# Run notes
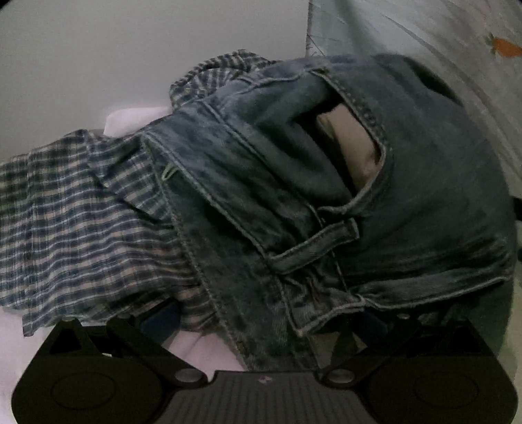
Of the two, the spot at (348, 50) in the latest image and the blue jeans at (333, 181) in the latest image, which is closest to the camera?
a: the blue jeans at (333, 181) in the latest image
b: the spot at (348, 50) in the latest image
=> a
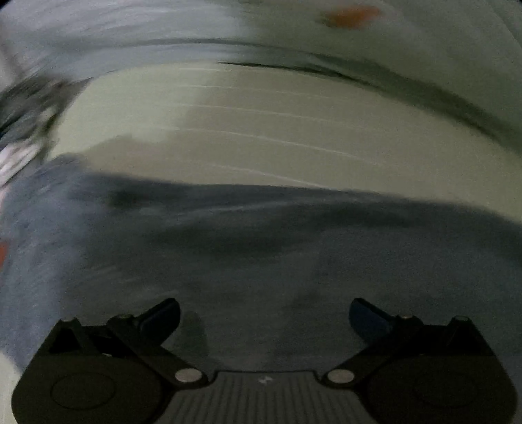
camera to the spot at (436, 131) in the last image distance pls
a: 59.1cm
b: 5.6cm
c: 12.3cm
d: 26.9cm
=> d
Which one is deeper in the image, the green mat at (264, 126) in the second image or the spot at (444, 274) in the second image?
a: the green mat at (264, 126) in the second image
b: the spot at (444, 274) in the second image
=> a
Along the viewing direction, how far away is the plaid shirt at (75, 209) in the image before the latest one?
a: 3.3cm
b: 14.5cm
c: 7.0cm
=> b
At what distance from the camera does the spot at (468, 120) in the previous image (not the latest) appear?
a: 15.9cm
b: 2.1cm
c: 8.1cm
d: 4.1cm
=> a
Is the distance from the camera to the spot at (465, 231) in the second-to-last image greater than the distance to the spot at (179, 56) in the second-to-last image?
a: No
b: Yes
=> a
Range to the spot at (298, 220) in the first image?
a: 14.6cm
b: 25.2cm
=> a
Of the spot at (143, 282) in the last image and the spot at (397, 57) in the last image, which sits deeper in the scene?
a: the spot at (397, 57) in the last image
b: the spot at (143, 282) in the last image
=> a
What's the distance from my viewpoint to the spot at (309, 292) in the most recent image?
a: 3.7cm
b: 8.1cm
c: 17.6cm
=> c
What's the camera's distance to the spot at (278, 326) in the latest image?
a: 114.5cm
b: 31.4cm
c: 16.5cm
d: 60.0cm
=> c
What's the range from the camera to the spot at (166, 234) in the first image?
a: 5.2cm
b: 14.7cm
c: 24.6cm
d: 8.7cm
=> b
